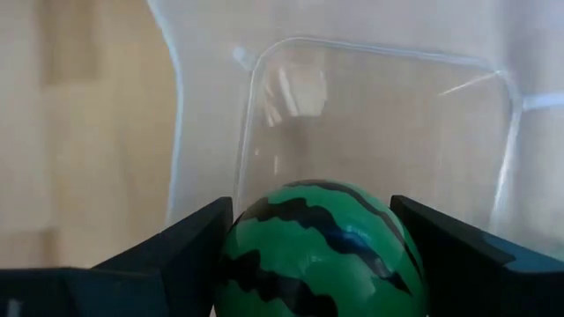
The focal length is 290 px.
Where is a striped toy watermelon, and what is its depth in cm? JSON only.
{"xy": [322, 260], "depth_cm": 6.5}
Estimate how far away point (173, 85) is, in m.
0.134
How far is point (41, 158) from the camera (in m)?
0.140
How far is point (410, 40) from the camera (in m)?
0.126
